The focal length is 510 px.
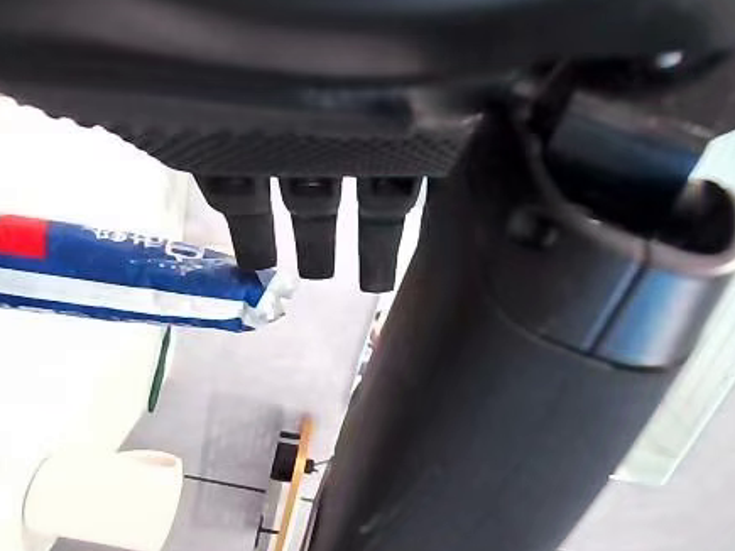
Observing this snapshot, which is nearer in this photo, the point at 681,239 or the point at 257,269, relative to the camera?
the point at 681,239

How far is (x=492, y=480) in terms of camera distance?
0.204ft

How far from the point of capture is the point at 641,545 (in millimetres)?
806

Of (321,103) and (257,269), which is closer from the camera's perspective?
(321,103)

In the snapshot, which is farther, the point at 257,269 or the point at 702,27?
the point at 257,269

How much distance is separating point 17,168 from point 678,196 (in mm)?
387

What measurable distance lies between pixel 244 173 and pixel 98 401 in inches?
23.18

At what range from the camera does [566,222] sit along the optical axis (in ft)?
0.17

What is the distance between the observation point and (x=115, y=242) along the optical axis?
164mm

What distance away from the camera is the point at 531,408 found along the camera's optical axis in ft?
0.19

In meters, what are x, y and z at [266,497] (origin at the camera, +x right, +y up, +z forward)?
(-0.172, -0.377, 0.814)

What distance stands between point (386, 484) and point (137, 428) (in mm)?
846

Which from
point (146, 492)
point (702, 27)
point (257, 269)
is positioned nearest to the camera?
point (702, 27)

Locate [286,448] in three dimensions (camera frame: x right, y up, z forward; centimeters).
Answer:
(-13.2, -28.2, 79.1)

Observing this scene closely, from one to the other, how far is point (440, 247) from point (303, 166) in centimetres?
3.2

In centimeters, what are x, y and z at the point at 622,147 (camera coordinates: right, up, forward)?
(2.6, 1.3, 5.4)

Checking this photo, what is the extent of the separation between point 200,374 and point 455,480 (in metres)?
0.77

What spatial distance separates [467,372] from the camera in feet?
0.20

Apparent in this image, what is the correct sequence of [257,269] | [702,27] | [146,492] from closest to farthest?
[702,27]
[257,269]
[146,492]

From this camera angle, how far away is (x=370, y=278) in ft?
0.50

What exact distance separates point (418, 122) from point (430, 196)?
18mm

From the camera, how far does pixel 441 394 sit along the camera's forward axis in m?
0.06

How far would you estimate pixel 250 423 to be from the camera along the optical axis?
79.2 cm
